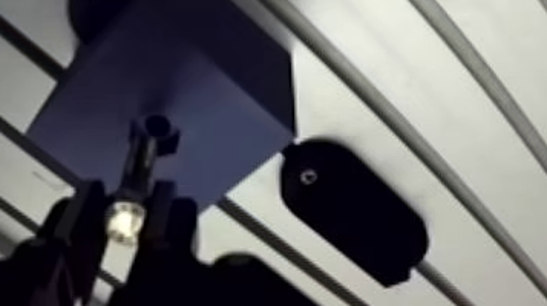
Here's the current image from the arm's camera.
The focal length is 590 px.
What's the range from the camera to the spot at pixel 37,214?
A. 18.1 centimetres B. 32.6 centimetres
B
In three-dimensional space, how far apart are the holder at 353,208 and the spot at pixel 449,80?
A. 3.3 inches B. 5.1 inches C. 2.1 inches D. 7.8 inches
A
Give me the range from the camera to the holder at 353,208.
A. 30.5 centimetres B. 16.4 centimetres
A
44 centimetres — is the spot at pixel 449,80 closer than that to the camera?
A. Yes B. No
A
